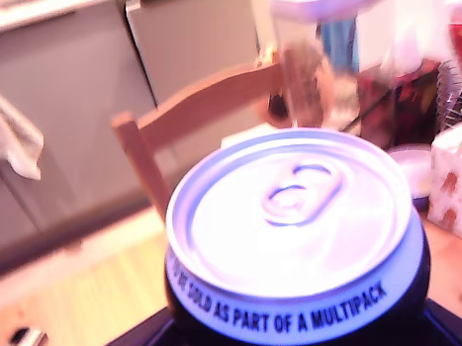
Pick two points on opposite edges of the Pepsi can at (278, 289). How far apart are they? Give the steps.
Real size: about 5.5 cm
Opposite edges: (166, 289), (426, 289)
Size in pixels = 426 - 166 = 260 px
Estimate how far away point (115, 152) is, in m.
1.864
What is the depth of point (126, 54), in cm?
169.9
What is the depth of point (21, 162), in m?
1.589
